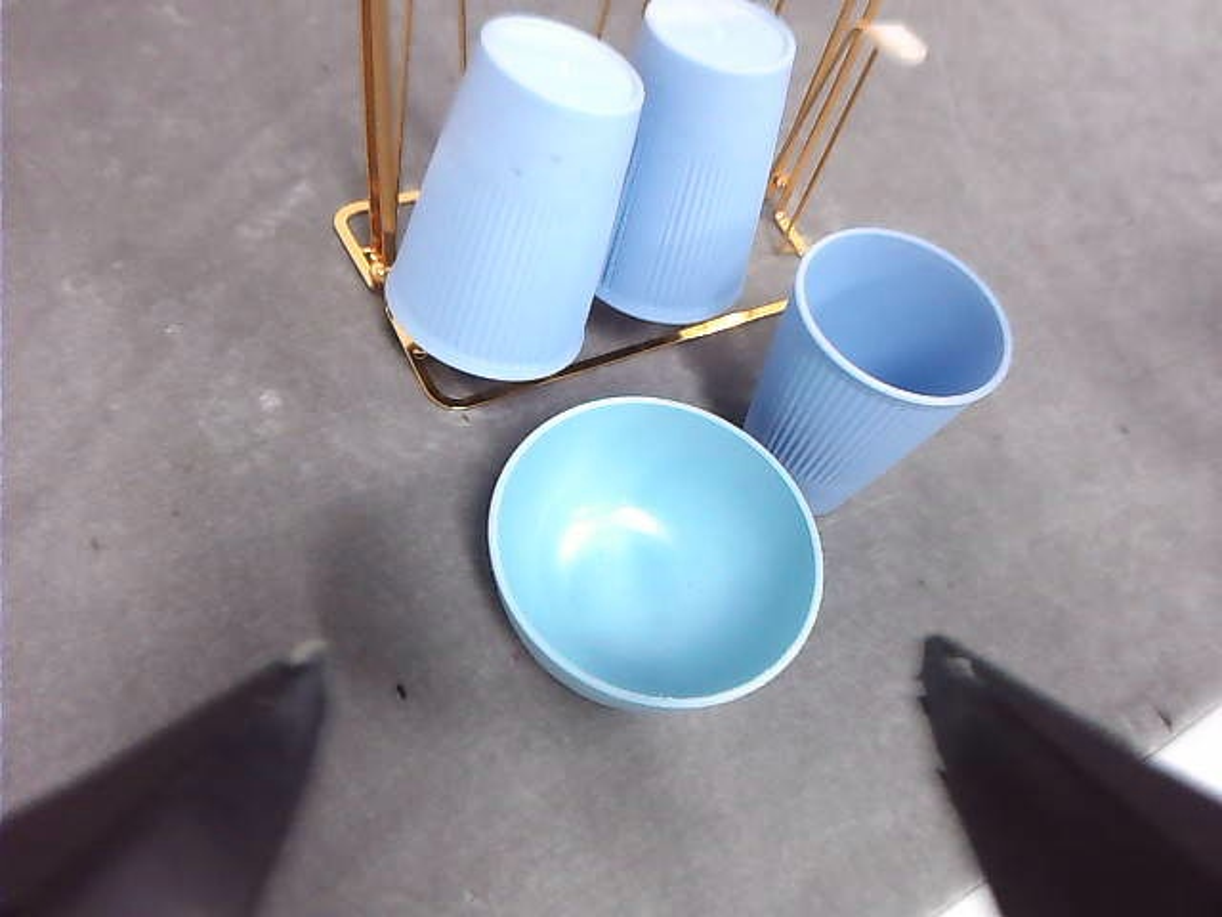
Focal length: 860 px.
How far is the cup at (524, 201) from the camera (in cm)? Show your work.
Actual size ≈ 6.7 cm
Endpoints: (428, 169), (611, 230)
Size in pixels = √((611 - 428)² + (230 - 169)²) = 193 px
Depth = focal length × actual size / size in pixels = 860 × 6.7 / 193 = 29.9 cm
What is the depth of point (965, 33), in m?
0.663
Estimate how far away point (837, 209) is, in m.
0.516
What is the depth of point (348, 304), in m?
0.398
